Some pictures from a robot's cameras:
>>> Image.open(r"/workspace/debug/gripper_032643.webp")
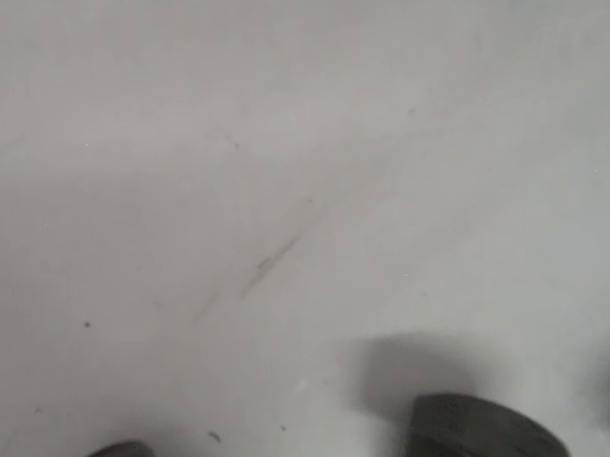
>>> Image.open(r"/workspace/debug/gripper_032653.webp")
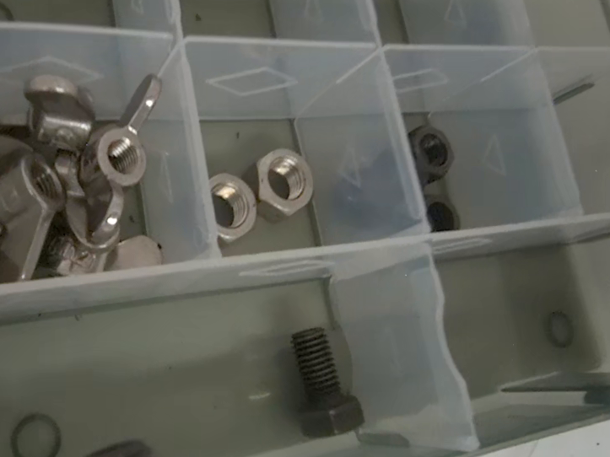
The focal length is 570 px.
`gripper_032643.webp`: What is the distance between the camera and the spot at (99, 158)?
8.9 centimeters

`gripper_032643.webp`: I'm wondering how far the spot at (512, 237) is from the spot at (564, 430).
3.5 centimeters

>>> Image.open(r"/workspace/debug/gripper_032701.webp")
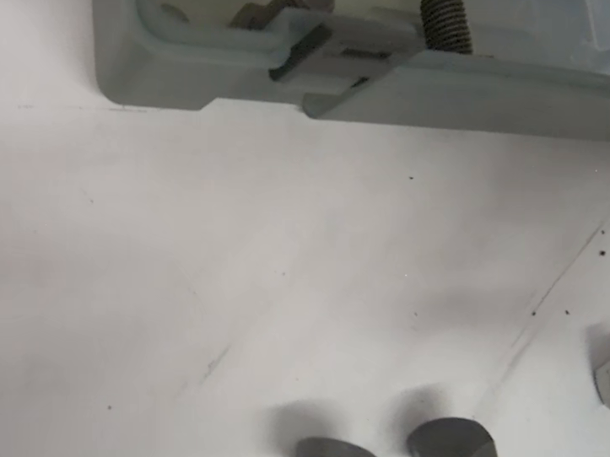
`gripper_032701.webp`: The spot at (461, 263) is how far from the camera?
22.4 centimeters

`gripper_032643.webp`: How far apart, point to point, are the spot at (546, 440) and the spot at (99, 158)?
8.1 centimeters

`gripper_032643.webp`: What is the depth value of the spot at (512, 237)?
11.1 centimeters

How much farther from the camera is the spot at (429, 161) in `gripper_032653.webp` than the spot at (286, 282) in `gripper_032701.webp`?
9.9 centimeters

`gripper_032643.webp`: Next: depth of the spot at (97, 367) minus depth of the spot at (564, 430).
-2.6 centimeters

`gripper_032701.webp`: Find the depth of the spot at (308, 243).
18.6 centimeters

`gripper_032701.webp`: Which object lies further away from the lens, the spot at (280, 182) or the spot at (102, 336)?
The spot at (280, 182)

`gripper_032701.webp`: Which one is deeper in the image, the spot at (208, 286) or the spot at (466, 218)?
The spot at (466, 218)

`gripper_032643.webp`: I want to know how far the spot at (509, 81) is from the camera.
10.9 centimeters

